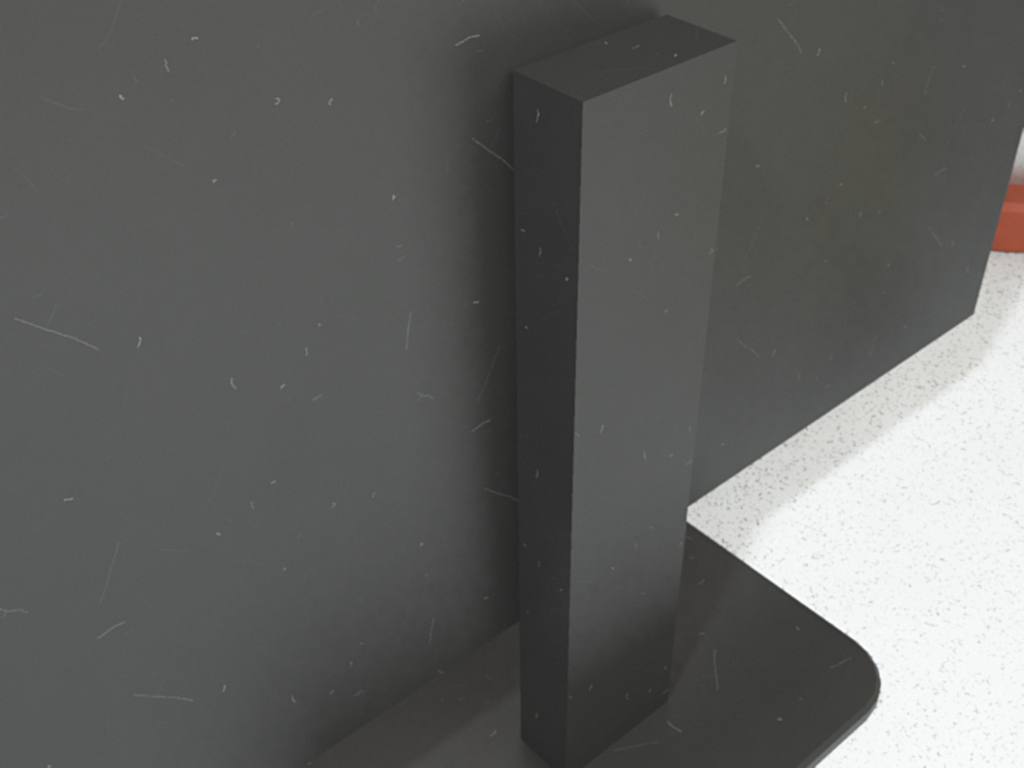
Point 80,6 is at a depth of 22.3 centimeters.
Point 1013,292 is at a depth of 72.3 centimeters.
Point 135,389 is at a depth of 27.1 centimeters.
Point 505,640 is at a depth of 50.4 centimeters.
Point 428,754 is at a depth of 46.1 centimeters.
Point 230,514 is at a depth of 30.9 centimeters.
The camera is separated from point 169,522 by 29.6 centimeters.
